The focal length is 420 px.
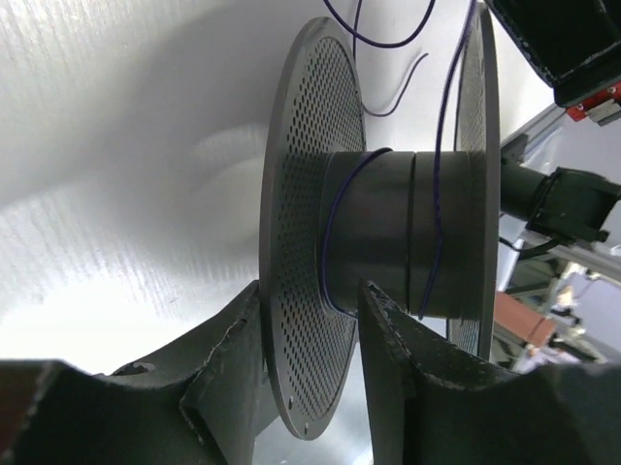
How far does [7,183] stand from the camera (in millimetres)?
148

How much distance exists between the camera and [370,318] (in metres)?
0.108

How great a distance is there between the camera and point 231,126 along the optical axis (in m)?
0.209

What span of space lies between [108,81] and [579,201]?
468 mm

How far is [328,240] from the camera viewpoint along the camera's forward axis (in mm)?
171

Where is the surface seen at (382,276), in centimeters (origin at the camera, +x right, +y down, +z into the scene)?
(2.9, 1.8, 16.9)

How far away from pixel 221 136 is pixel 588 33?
0.154m

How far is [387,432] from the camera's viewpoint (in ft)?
0.264

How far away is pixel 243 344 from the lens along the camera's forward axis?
9.4cm

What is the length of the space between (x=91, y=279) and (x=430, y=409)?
0.175 m

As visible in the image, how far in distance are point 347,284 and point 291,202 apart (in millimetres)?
49

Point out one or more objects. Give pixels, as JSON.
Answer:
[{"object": "cable", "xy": [330, 222]}]

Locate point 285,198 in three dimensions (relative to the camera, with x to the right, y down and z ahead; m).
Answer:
(-0.008, -0.011, 0.139)

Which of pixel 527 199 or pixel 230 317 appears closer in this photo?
pixel 230 317

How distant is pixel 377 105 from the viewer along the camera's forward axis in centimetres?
29.1

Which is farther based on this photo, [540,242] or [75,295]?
[540,242]

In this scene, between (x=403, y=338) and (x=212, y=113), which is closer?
(x=403, y=338)

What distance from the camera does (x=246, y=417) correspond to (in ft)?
0.315
